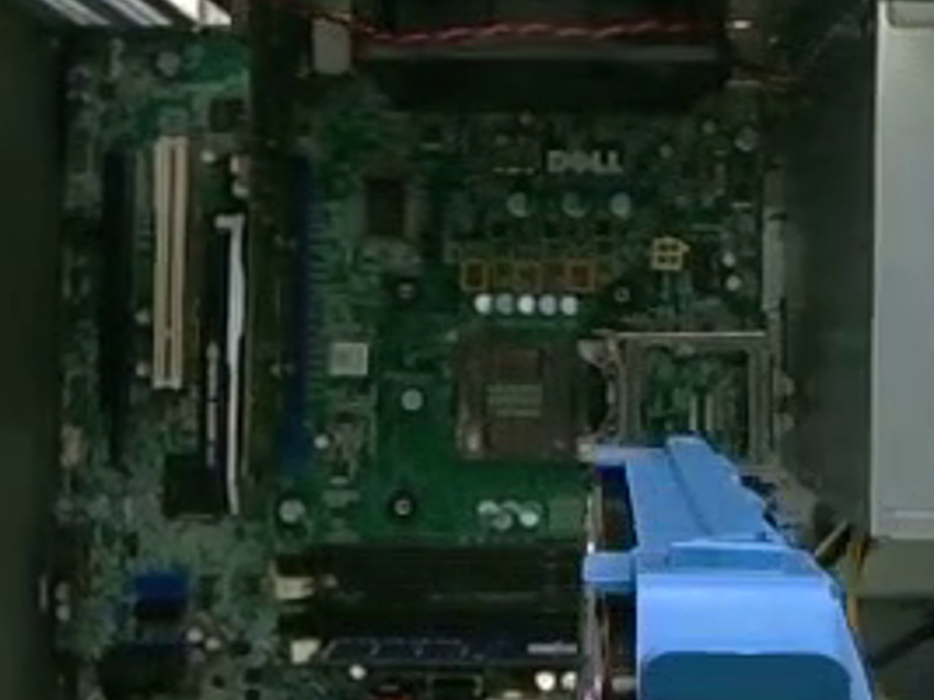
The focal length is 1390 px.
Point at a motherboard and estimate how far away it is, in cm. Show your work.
Position in the image: (362, 316)
Opposite edges: (65, 379), (782, 396)
Size in pixels = √((782 − 65)² + (396 − 379)²) = 717 px
Physical size ≈ 24.7 cm
Depth = focal length × physical size ÷ size in pixels = 1390 × 24.7 ÷ 717 = 47.9 cm
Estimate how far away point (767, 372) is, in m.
0.464
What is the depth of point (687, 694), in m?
0.112
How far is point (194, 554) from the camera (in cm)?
47.9
